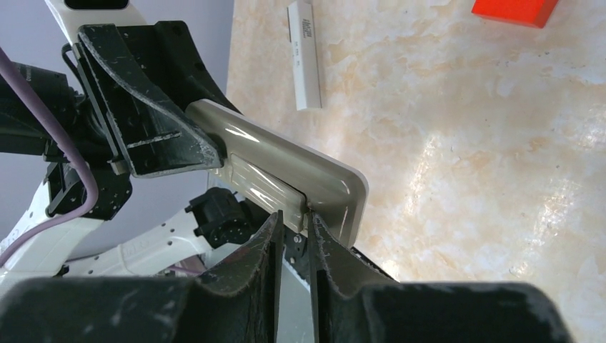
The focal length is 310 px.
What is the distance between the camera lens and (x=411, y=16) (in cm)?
33.0

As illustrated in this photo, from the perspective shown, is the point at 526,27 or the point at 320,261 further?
the point at 526,27

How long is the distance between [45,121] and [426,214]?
349mm

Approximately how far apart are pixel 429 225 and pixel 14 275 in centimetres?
45.6

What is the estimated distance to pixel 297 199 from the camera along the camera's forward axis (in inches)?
5.93

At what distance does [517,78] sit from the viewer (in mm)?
261

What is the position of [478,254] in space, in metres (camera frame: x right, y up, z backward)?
(0.173, -0.080, -0.303)

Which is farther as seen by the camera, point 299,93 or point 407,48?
point 299,93

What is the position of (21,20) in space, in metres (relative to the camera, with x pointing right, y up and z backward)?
(-0.448, 0.244, -0.488)

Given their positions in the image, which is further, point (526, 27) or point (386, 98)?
point (386, 98)

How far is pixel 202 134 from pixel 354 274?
13.0 centimetres

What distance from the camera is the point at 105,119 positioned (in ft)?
0.689

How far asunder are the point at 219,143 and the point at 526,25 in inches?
9.96

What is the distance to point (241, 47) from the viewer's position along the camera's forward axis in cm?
61.7

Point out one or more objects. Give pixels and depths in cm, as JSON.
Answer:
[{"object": "raised grey cover", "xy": [261, 185], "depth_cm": 16.6}, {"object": "slim white bar", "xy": [306, 57], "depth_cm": 43.9}]

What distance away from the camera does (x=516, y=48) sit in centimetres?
25.9

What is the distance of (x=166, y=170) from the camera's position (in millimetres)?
202

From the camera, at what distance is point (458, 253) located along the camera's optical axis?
319 millimetres
